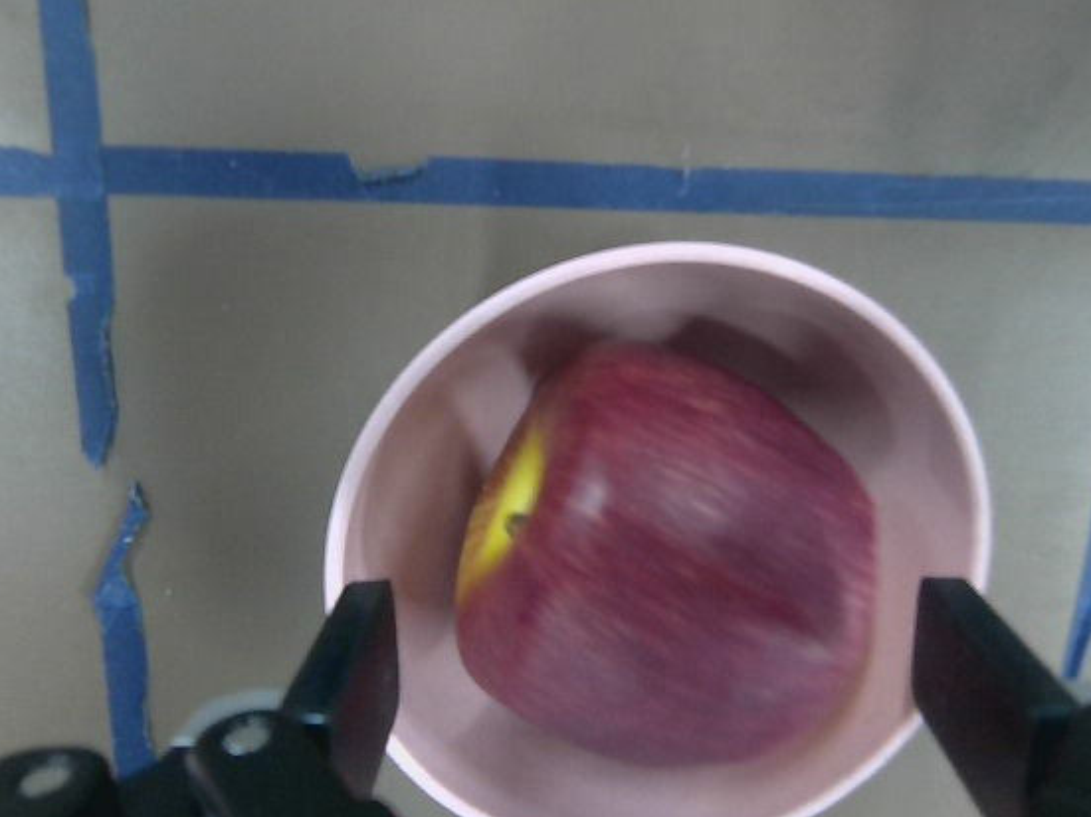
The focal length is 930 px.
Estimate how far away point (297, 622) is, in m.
0.22
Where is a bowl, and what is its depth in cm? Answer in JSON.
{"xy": [765, 317], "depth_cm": 19.6}
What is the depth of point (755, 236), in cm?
20.7
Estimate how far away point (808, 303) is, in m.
0.19
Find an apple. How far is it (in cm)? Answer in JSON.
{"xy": [664, 578], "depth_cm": 16.5}
